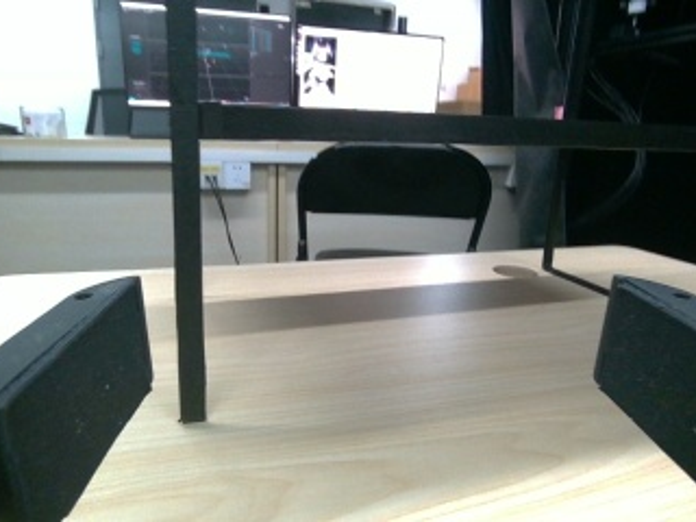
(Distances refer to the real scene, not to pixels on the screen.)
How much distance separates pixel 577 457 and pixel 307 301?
0.261m

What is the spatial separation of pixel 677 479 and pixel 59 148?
149.4 cm

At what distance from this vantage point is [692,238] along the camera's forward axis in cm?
134.8

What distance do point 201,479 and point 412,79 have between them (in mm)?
1863

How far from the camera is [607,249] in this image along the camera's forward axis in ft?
2.272

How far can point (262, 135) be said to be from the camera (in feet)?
0.755

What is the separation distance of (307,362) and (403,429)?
9.5 cm

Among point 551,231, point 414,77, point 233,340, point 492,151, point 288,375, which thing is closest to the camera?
point 288,375

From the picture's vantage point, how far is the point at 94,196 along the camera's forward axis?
1.355 metres

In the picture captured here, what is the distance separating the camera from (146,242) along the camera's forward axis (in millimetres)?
1439

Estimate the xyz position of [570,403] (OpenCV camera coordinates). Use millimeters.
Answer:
(140, 90, 303)

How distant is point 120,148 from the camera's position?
1341mm

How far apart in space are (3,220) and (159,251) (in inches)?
17.04

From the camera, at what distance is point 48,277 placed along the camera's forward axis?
0.488 meters

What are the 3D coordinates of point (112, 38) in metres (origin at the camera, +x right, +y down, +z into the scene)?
(-1.579, -1.493, 3.056)

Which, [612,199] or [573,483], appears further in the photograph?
[612,199]

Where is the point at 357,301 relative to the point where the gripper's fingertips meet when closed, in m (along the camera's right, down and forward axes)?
(0.004, 0.032, 0.342)

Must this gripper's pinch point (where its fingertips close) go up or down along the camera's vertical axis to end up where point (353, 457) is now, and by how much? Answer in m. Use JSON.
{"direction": "down", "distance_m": 0.097}

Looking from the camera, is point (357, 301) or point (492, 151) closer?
point (357, 301)

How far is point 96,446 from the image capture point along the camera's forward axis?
75 mm

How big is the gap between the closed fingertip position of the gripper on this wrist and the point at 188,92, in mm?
153

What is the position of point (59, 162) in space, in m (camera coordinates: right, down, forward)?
(-0.825, -0.283, 1.301)

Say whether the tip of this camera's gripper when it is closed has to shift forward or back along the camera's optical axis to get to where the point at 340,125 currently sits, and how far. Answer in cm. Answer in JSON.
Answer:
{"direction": "forward", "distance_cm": 13.0}

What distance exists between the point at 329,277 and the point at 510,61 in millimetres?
1759

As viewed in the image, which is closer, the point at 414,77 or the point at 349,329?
the point at 349,329

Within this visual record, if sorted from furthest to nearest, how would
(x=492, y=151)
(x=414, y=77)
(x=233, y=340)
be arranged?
(x=414, y=77), (x=492, y=151), (x=233, y=340)

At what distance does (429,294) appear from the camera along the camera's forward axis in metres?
0.480
